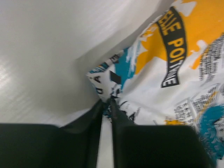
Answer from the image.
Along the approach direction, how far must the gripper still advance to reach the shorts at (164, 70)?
0.7cm
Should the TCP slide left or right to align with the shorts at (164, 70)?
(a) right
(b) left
(a) right
